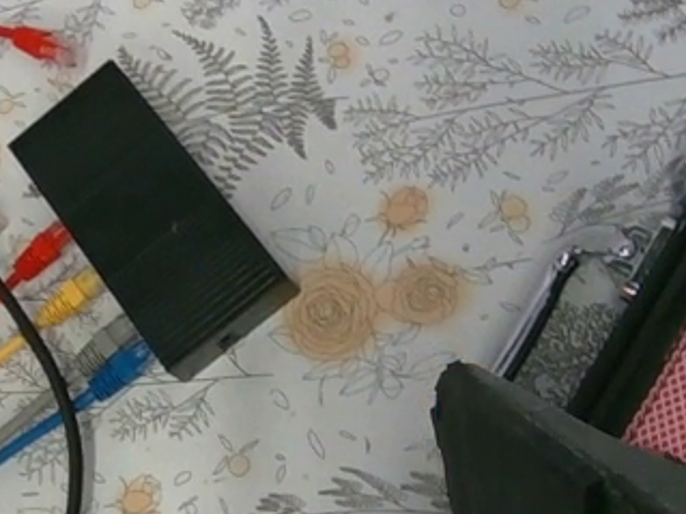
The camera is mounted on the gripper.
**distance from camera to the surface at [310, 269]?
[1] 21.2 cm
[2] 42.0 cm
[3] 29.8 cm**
[2] 42.0 cm

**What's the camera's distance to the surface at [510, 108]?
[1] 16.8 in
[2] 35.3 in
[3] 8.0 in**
[1] 16.8 in

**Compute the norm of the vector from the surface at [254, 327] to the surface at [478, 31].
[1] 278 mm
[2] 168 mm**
[2] 168 mm

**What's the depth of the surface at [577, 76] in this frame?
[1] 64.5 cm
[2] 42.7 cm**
[2] 42.7 cm

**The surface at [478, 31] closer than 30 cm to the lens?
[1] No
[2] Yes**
[1] No

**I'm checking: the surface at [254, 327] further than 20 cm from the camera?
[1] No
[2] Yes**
[2] Yes

